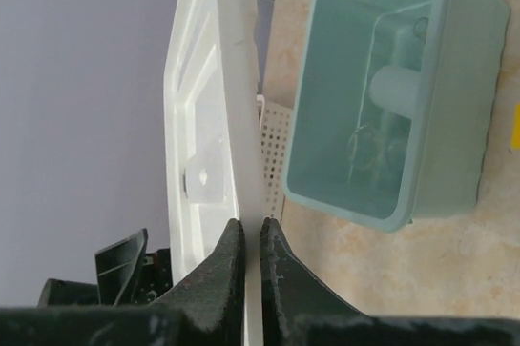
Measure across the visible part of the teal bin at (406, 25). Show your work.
Actual span ~ 22.7 cm
Edge pixels: (304, 63), (493, 97)
Span in pixels = sqrt((493 - 304)**2 + (97 - 63)**2) = 192 px
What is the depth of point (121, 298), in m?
0.41
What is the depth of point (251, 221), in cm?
13.7
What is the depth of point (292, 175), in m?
0.54
